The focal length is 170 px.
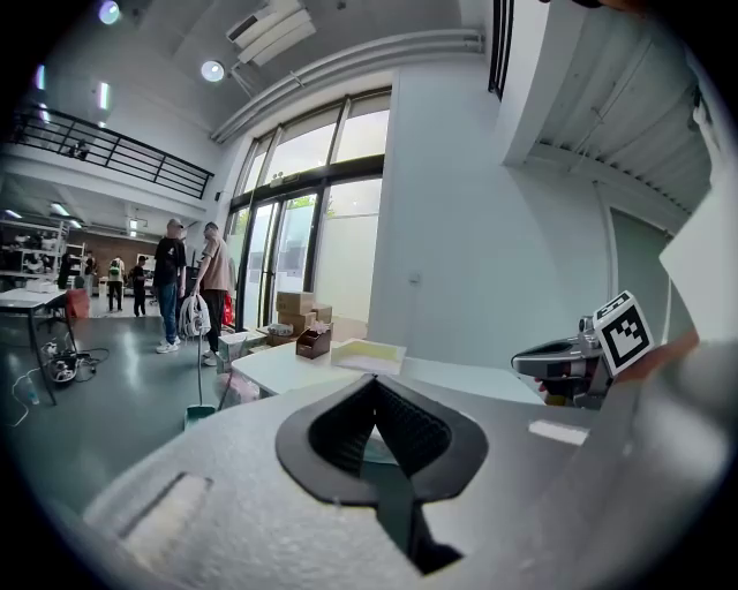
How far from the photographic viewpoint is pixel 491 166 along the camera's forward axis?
119.7 cm

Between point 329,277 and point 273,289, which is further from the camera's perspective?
point 273,289

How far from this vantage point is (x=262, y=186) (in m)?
2.533

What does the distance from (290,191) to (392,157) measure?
1.674m

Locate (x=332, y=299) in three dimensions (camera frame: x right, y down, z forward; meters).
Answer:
(-0.444, 0.089, 2.053)

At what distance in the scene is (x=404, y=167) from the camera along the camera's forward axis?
1.484m

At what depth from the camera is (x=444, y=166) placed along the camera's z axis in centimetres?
135.2

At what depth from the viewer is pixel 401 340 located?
1.447m

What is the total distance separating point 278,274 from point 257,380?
7.147 feet

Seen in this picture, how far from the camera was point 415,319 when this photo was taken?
4.640 ft

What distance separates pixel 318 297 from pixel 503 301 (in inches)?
76.24

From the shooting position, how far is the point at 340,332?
200.1 cm

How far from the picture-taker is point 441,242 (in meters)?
1.362

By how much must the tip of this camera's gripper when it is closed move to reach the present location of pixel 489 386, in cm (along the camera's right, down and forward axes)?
(47.7, 33.3, 46.4)

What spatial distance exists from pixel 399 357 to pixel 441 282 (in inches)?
33.99

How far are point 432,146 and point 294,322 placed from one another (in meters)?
2.103

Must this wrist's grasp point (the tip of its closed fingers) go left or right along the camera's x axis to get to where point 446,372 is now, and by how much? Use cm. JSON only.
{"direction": "right", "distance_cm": 35.0}

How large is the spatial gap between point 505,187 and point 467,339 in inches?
53.88

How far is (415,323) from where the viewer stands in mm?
1413

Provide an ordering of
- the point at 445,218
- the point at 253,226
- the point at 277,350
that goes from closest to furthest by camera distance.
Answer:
the point at 277,350 → the point at 445,218 → the point at 253,226

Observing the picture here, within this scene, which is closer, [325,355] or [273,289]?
[325,355]

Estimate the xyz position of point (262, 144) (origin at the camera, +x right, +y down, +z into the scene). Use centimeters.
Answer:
(-246.9, -339.0, 290.6)

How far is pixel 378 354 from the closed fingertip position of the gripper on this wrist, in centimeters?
80.2

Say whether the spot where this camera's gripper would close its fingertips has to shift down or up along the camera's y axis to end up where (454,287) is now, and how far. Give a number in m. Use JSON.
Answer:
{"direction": "up", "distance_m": 0.086}

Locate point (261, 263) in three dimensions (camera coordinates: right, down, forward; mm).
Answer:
(-1737, -454, 2511)

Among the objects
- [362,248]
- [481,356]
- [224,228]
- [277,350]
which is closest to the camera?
[277,350]

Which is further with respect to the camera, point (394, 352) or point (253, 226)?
point (253, 226)
